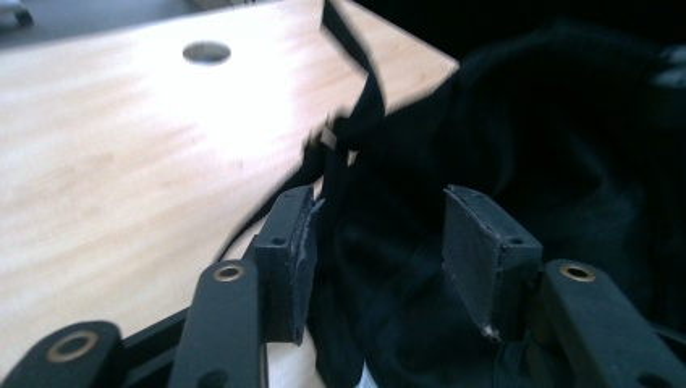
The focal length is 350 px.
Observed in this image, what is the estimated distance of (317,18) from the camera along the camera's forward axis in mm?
461

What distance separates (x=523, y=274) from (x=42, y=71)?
16.19 inches

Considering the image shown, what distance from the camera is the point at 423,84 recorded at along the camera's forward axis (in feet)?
1.268

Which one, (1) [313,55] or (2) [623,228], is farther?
(1) [313,55]

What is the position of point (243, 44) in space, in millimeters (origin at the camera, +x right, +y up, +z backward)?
(-110, 168, -393)

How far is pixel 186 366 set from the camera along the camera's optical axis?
0.047m

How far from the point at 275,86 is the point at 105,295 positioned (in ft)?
0.764

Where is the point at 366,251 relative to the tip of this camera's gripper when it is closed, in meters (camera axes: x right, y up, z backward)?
(0.004, -0.027, -0.089)

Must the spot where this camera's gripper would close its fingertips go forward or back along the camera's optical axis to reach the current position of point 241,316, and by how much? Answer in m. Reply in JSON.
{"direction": "back", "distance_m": 0.056}

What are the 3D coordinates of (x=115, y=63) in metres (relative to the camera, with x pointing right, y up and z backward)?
(-0.218, 0.125, -0.336)

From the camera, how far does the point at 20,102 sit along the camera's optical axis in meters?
0.284

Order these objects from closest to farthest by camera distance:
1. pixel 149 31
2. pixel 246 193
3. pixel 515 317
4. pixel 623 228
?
pixel 515 317 → pixel 623 228 → pixel 246 193 → pixel 149 31

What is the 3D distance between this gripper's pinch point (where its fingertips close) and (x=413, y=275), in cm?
10.2

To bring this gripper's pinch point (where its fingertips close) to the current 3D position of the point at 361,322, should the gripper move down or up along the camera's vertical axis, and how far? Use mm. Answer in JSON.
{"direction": "down", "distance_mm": 62}

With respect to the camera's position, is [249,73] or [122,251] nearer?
[122,251]

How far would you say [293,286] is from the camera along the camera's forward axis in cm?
7.4

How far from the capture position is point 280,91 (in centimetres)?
34.2

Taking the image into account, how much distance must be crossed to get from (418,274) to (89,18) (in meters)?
1.785

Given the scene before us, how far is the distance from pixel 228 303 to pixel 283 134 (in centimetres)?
25.4

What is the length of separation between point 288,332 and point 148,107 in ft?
0.961

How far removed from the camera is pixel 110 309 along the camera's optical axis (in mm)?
190

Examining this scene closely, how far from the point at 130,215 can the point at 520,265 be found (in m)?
0.236

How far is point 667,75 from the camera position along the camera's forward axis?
0.381ft

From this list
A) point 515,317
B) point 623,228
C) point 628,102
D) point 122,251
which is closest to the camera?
point 515,317

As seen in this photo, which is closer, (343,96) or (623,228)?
(623,228)

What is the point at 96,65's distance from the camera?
33.0 centimetres

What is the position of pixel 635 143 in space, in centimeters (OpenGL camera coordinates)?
(13.5, 2.3, -16.0)
